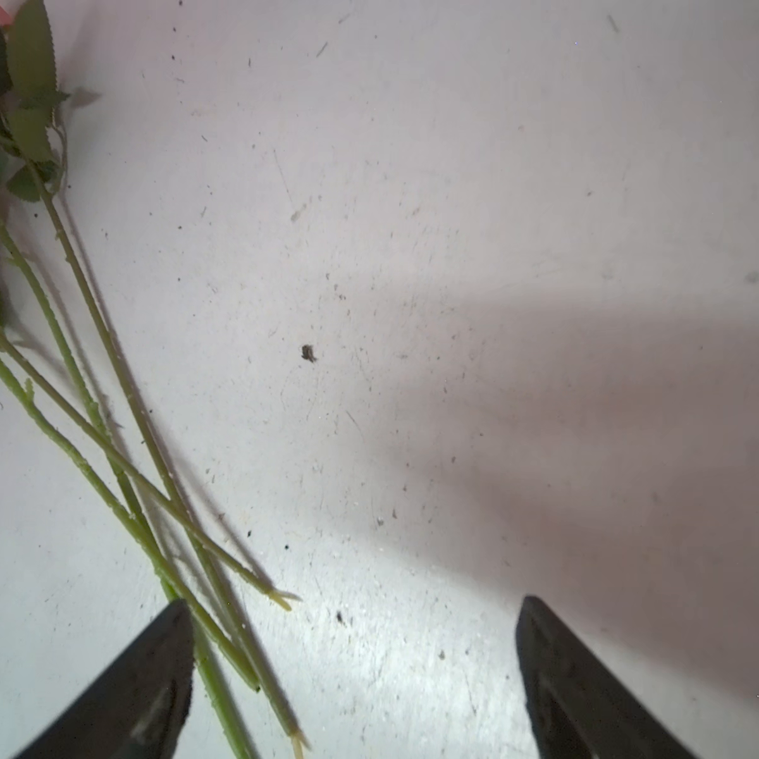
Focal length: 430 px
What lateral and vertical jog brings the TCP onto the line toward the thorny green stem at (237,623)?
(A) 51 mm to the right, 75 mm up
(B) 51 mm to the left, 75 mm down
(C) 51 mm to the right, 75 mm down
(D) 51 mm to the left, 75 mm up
(B) 51 mm to the left, 75 mm down
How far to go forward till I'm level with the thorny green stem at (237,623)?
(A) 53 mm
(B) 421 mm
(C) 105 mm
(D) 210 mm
(A) 53 mm
